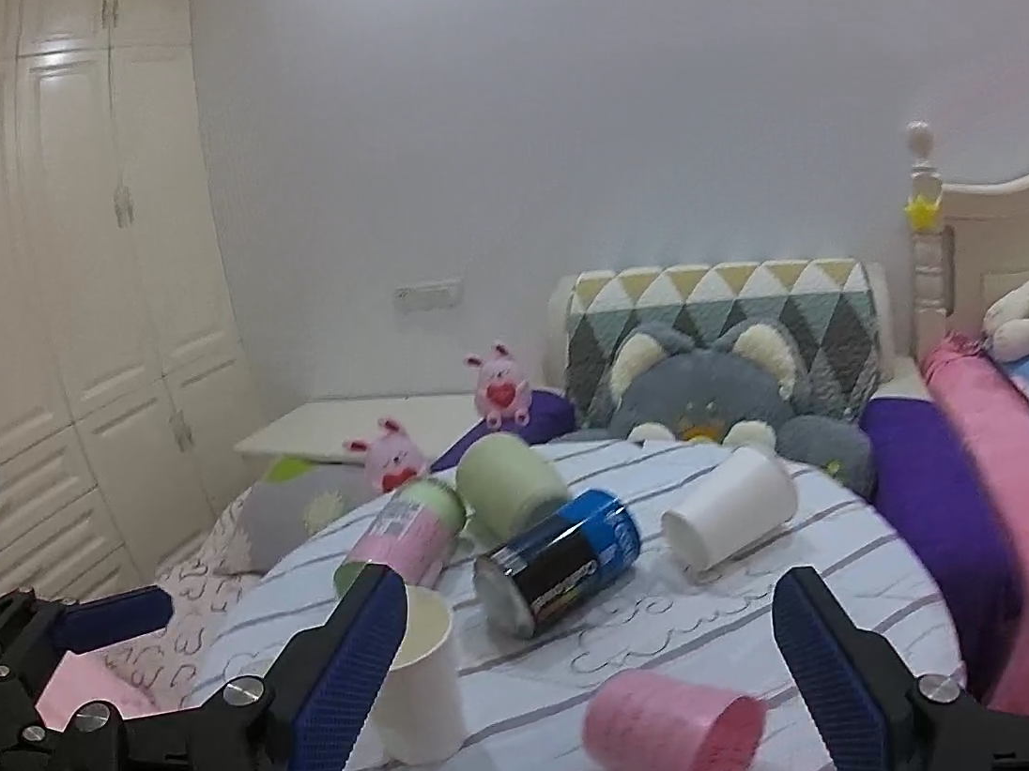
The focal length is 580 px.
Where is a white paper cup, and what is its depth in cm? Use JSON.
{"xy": [745, 499], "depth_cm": 41.0}
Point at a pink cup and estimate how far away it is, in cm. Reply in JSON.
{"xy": [678, 740], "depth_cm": 22.3}
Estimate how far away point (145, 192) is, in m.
1.480
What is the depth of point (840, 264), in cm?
114.1
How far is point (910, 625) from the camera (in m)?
0.316
